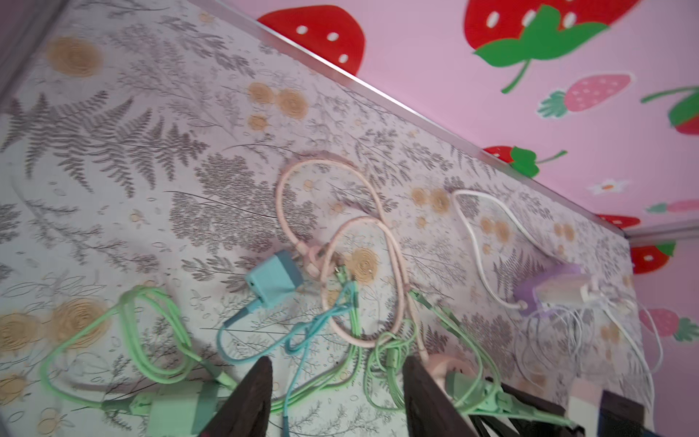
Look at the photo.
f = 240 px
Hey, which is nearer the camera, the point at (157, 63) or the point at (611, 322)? point at (157, 63)
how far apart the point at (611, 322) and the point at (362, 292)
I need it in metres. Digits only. 0.585
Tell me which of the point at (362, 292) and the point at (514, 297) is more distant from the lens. point at (514, 297)
